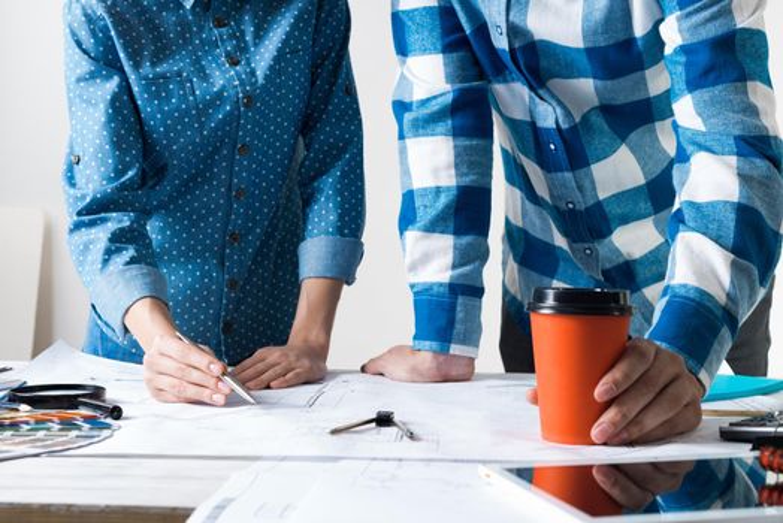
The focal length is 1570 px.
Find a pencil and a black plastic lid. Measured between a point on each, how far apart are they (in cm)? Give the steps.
Pencil: pixel (732, 413), depth ≈ 158.9 cm
Black plastic lid: pixel (580, 301), depth ≈ 136.8 cm
Gap across the image ≈ 21.7 cm
Depth gap = 158.9 − 136.8 = 22.1 cm
Distance = √(gap across the image² + depth gap²) = √(21.7² + 22.1²) = 31.0 cm
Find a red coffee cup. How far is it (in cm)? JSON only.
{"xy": [576, 356], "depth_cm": 138.7}
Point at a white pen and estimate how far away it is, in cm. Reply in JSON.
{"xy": [224, 375], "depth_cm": 161.7}
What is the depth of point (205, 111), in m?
1.920
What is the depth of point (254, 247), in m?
2.004
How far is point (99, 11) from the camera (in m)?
1.880
